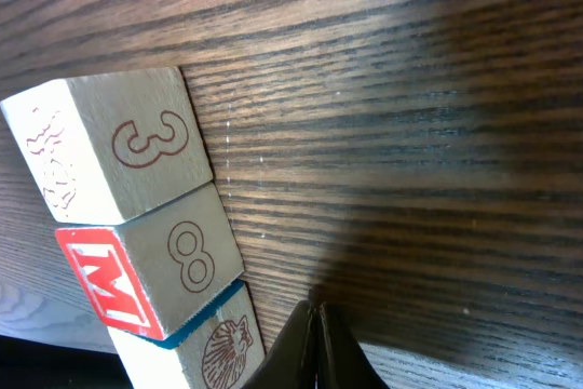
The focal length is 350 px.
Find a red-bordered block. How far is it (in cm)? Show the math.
Pixel: (92, 244)
Edges: (81, 228), (139, 334)
Apparent span = √((139 - 81)² + (334 - 228)²) = 121 px
Real span ≈ 3.0 cm
Depth = focal length × real span / apparent span = 350 × 3.0 / 121 = 8.7 cm
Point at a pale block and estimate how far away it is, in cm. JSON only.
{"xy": [104, 125], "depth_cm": 7.0}
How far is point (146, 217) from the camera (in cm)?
7.9
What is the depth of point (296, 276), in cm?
9.7
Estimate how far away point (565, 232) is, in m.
0.06
